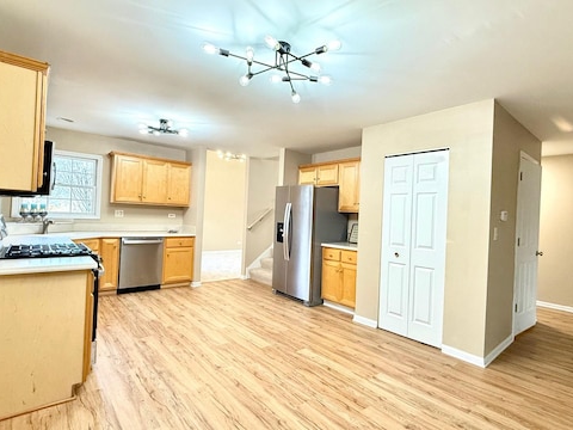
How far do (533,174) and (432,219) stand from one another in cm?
157

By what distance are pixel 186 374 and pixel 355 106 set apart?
284 centimetres

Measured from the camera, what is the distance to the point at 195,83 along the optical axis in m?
2.88

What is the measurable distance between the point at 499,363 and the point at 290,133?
3.53m

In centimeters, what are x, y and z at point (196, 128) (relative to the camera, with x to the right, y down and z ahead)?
(-121, -118, 447)

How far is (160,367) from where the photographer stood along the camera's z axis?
2702mm

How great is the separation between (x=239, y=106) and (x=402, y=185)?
1.98 meters

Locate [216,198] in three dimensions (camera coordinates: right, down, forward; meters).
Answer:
(-1.99, -0.47, 9.52)

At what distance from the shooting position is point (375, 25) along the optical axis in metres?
1.83

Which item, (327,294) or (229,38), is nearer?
(229,38)

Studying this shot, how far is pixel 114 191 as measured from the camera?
5273 mm

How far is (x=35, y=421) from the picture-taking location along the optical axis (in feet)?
6.70

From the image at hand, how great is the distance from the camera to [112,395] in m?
2.30

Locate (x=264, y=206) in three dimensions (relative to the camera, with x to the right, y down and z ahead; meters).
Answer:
(-0.43, -0.19, 6.75)

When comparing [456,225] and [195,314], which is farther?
[195,314]

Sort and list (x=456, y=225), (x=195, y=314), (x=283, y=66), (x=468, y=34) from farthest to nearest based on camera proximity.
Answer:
(x=195, y=314)
(x=456, y=225)
(x=283, y=66)
(x=468, y=34)

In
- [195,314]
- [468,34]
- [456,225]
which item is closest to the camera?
[468,34]

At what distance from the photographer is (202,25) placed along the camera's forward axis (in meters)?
1.99

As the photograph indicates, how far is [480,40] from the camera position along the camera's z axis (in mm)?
1877

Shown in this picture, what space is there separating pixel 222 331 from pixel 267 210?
3506 mm

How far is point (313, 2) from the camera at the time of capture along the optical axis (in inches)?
66.7

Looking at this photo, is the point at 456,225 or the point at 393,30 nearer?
the point at 393,30

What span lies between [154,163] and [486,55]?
496 centimetres
